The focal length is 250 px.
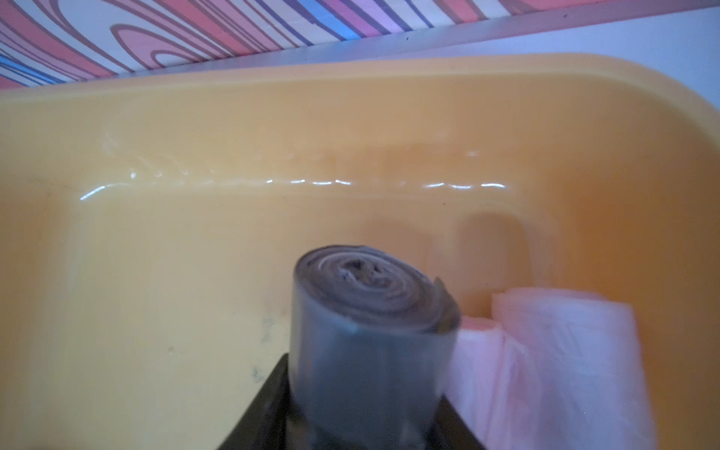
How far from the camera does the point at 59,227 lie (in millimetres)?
182

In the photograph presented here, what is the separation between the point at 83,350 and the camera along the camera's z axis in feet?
0.56

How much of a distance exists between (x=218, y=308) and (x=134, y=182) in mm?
106

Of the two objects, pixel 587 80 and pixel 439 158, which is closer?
pixel 587 80

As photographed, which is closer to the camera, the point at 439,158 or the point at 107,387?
the point at 439,158

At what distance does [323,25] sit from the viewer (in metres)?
0.21

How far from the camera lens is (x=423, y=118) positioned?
0.12m

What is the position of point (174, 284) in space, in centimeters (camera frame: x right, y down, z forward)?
(-11.6, 3.8, 17.0)

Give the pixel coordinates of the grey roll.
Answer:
(374,311)

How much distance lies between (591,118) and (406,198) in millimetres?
87

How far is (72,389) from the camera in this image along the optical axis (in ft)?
0.55

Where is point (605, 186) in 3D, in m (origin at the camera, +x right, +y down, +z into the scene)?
(0.114, -0.016, 0.111)

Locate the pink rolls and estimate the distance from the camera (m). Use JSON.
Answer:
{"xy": [553, 350], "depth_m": 0.098}

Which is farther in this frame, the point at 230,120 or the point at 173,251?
the point at 173,251

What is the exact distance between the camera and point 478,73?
0.10 meters

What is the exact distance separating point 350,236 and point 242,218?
2.96 inches

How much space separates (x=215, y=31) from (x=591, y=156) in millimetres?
272

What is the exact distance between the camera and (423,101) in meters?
0.11

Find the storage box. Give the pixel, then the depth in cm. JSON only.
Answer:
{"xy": [195, 117], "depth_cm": 12.8}

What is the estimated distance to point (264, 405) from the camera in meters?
0.07
